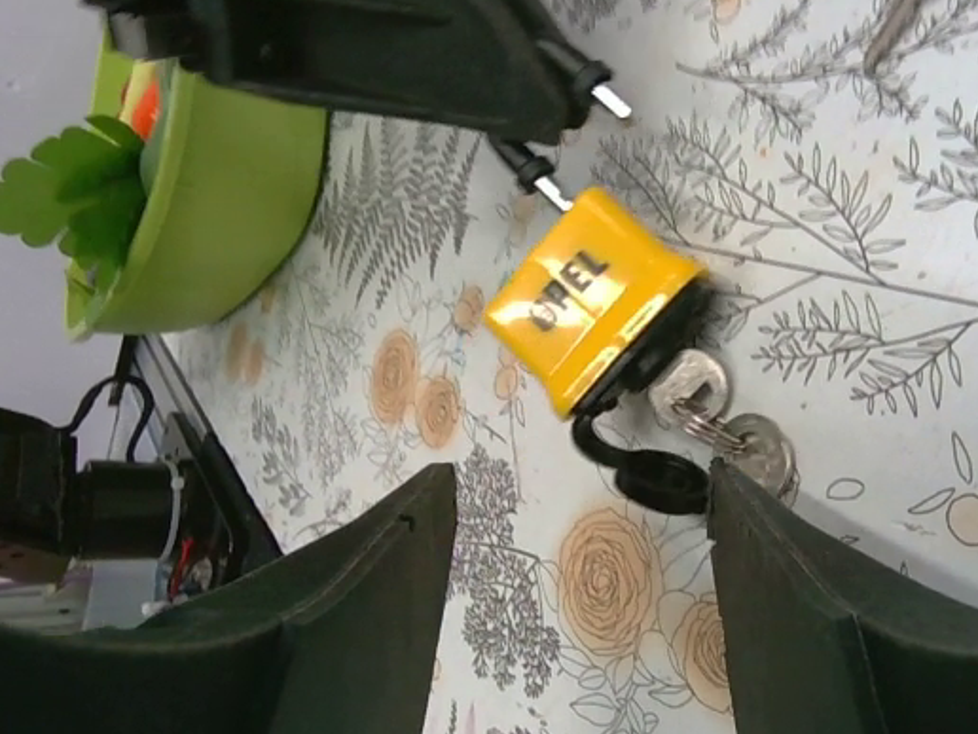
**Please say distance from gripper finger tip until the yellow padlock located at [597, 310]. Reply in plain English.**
Straight-line range from the fingertips to the yellow padlock located at [597, 310]: 4.3 cm.

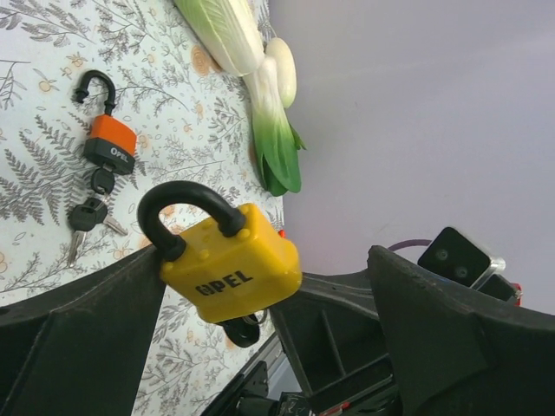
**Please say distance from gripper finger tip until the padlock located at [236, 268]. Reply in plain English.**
Straight-line range from the fingertips to the padlock located at [236, 268]: 2.9 cm.

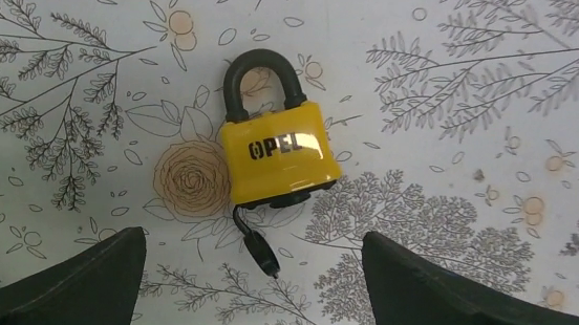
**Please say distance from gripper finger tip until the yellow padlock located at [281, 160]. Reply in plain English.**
Straight-line range from the fingertips to the yellow padlock located at [281, 160]: 4.0 cm.

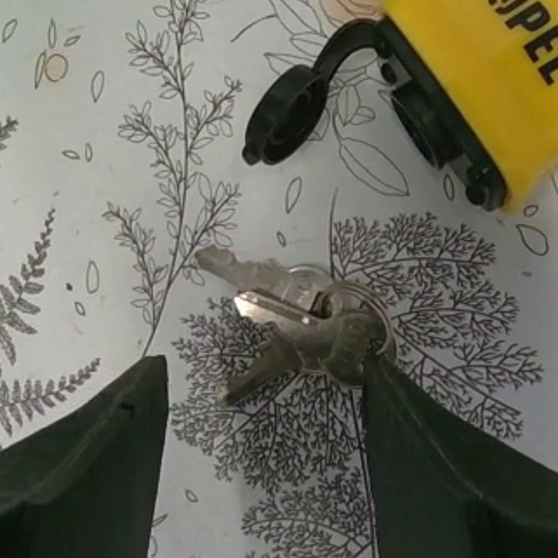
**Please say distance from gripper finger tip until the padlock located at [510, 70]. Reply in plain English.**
Straight-line range from the fingertips to the padlock located at [510, 70]: 7.8 cm.

